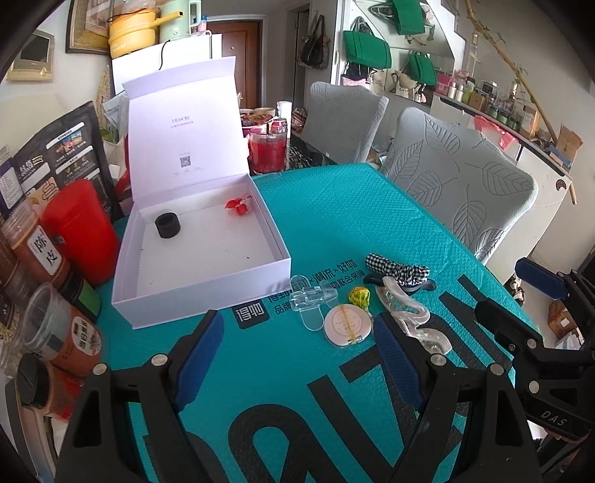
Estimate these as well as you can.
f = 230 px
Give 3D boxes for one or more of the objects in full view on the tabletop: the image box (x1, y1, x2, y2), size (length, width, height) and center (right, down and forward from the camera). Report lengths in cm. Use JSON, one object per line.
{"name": "checkered hair clip", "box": [365, 253, 430, 286], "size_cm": [8.4, 2.3, 5.4], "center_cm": [12.4, 3.9, 27.6]}
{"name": "yellow wrapped candy", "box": [348, 286, 370, 312], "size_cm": [2.8, 1.8, 2.4], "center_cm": [7.5, 7.1, 26.2]}

